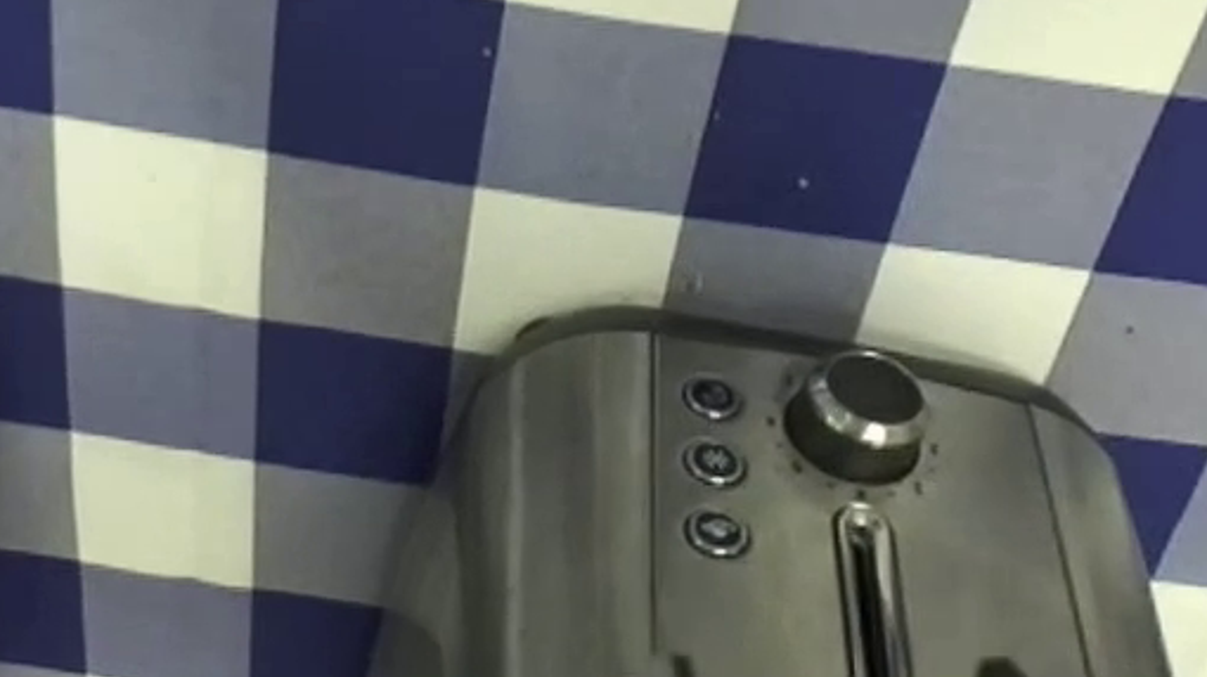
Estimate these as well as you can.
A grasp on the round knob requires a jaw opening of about 3 centimeters.
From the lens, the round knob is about 33 centimeters away.
